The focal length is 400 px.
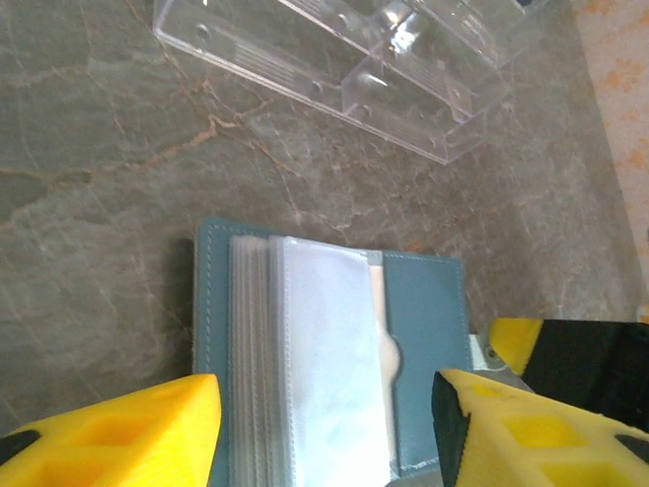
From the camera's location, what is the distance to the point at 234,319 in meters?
0.138

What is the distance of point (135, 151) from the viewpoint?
14.0 centimetres

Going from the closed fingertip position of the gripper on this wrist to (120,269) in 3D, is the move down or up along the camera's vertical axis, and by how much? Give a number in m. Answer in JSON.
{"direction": "up", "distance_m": 0.027}

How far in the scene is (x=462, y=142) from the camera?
299mm

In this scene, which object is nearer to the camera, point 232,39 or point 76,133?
point 76,133

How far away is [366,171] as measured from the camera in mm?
219

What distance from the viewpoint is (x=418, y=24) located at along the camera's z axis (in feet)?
0.729

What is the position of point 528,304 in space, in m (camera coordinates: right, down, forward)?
(0.165, 0.048, 0.313)

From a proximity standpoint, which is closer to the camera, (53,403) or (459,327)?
(53,403)

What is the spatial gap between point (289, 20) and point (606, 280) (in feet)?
1.494

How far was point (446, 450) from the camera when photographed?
9.0cm

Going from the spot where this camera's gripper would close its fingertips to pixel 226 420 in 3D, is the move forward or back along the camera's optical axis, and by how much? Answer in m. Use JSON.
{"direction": "forward", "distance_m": 0.041}

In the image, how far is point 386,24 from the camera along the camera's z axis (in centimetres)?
21.1

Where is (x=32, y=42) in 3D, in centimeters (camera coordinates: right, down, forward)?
(-9.2, -6.5, 12.7)

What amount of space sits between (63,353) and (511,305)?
28.2 centimetres

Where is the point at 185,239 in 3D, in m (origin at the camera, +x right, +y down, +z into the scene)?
(-0.049, -0.002, 0.145)

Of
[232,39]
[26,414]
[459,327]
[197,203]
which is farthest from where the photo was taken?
[459,327]

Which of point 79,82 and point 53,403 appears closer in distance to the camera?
point 53,403

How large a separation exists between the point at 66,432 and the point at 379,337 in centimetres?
14.1

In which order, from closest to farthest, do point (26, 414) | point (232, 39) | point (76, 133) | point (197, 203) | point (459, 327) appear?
1. point (26, 414)
2. point (76, 133)
3. point (197, 203)
4. point (232, 39)
5. point (459, 327)

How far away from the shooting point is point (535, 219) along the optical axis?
0.359 m

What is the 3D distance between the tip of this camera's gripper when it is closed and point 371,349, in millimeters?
75

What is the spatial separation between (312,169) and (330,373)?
0.317ft

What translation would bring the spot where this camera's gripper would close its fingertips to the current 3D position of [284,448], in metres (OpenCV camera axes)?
(-0.013, 0.031, 0.034)

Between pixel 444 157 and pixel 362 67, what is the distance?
84 millimetres

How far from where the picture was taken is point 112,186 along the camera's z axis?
0.436ft

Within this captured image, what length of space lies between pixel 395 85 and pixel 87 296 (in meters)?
0.215
